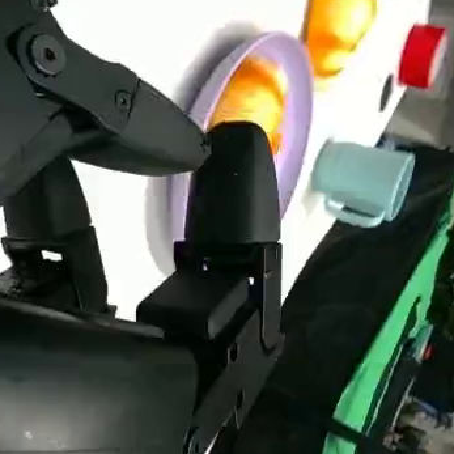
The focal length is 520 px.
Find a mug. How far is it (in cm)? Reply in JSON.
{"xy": [363, 182], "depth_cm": 56.6}
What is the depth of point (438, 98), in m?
1.918
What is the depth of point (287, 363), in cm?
95.6
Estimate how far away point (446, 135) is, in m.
1.983
